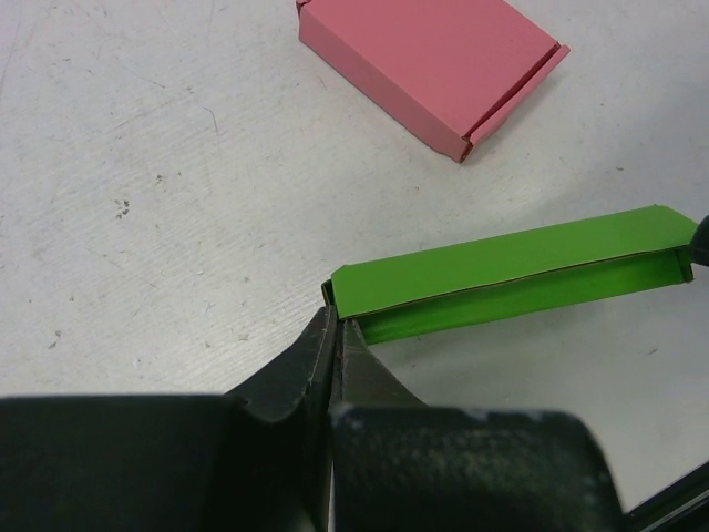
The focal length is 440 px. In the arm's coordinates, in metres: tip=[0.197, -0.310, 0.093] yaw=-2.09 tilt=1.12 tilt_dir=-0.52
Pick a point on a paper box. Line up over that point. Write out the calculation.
Paper box: pixel (515, 274)
Spot straight below the gripper: (343, 339)
Gap right in the picture ~ 0.058 m
Gap up in the picture ~ 0.015 m
Picture right, in the arm's axes = (cos(yaw), sin(yaw)) = (cos(-2.09), sin(-2.09)) = (-0.496, -0.868)
Picture up, in the arm's axes = (-sin(yaw), cos(yaw)) = (0.868, -0.496)
Move = gap right * picture right + gap up * picture up = 0.058 * (-0.496, -0.868) + 0.015 * (0.868, -0.496) = (-0.016, -0.058) m
New position = tip + move = (0.197, -0.310) + (-0.016, -0.058) = (0.181, -0.368) m
Length of the move = sqrt((-0.016)**2 + (-0.058)**2) = 0.060 m
Lined up before the move (within 0.02 m)? 0.060 >= 0.02, so no
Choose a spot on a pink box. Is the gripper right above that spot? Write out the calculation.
Pink box: pixel (449, 65)
Spot straight below the gripper: (343, 339)
Gap right in the picture ~ 0.055 m
Gap up in the picture ~ 0.143 m
Picture right, in the arm's axes = (cos(yaw), sin(yaw)) = (cos(-2.09), sin(-2.09)) = (-0.496, -0.868)
Picture up, in the arm's axes = (-sin(yaw), cos(yaw)) = (0.868, -0.496)
Move = gap right * picture right + gap up * picture up = 0.055 * (-0.496, -0.868) + 0.143 * (0.868, -0.496) = (0.097, -0.119) m
New position = tip + move = (0.197, -0.310) + (0.097, -0.119) = (0.294, -0.429) m
Length of the move = sqrt(0.097**2 + (-0.119)**2) = 0.154 m
Lined up (within 0.02 m)? 0.154 >= 0.02, so no
